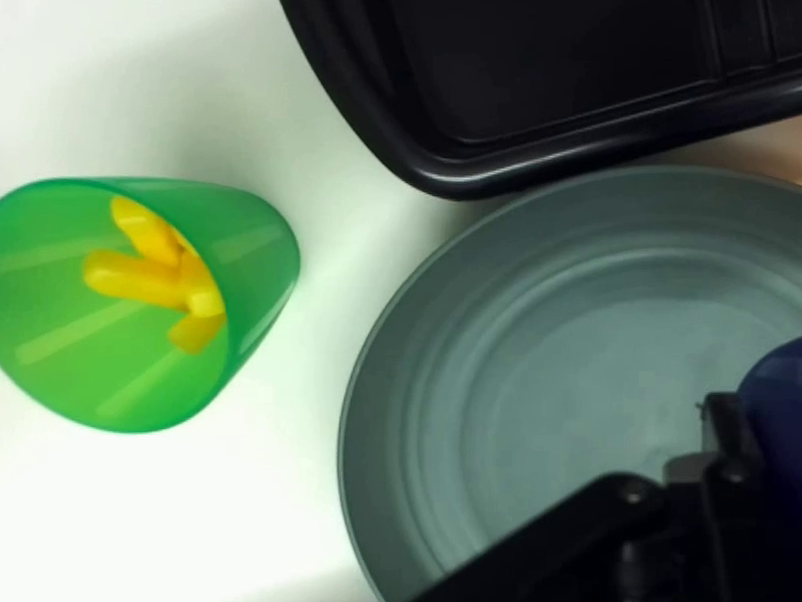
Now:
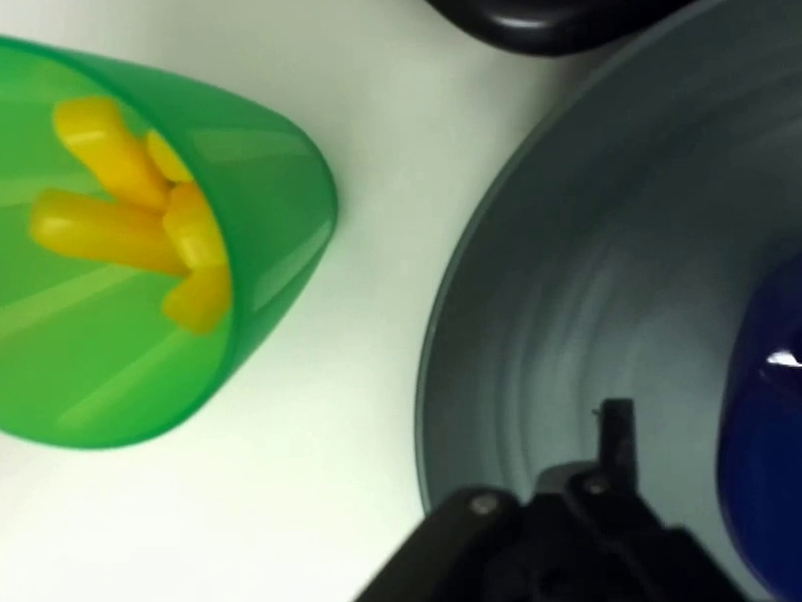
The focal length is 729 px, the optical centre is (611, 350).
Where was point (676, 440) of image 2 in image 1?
[531, 455]
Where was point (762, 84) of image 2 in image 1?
[598, 227]
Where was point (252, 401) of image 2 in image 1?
[219, 397]
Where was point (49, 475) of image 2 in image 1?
[49, 437]
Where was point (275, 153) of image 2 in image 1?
[262, 243]
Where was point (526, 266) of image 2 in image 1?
[430, 327]
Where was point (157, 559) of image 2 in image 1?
[127, 510]
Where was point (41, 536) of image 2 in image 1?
[35, 484]
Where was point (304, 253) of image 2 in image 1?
[274, 309]
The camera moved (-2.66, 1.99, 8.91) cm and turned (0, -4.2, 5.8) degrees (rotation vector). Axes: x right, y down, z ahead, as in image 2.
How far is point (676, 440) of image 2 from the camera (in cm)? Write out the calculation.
Same point in image 1: (531, 455)
Lens distortion: small
Without the rotation = (531, 455) rotated by (0, 4.2, -5.8) degrees = (596, 459)
Parallax in x = 596 - 676 = -80 px
Pixels from centre = 596 - 611 = -15 px
Depth = (focal length · move right - pixels from centre · move ahead) / parallax = (729 · (-2.66) - (-15) · 8.91) / (-80) = (-1939.14 - (-133.65)) / (-80) = -1805.49 / (-80) = 22.6 cm
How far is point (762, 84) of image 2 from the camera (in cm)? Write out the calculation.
Same point in image 1: (598, 227)
Lens distortion: small
Without the rotation = (598, 227) rotated by (0, 4.2, -5.8) degrees = (639, 226)
Parallax in y = 226 - 84 = 142 px
Pixels from centre = 226 - 350 = -124 px
Depth = (focal length · move down - pixels from centre · move ahead) / parallax = (729 · 1.99 - (-124) · 8.91) / 142 = (1450.71 - (-1104.84)) / 142 = 2555.55 / 142 = 18.0 cm
